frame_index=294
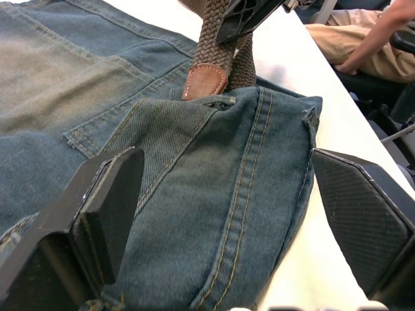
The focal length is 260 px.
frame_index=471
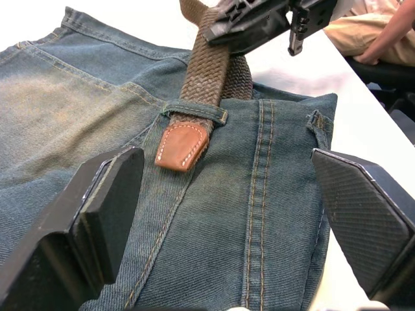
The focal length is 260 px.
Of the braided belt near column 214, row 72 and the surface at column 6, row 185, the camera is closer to the surface at column 6, row 185.
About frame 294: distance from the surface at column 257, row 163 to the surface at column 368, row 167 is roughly 108 mm
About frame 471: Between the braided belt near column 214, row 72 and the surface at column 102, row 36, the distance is 187 mm.
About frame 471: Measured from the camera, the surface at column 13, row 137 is 199 mm away.
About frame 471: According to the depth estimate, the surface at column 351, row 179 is 76 mm from the camera.
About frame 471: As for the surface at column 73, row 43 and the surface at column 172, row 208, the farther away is the surface at column 73, row 43.
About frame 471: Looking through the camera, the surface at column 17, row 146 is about 192 mm away.
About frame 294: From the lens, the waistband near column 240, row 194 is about 163 mm away.
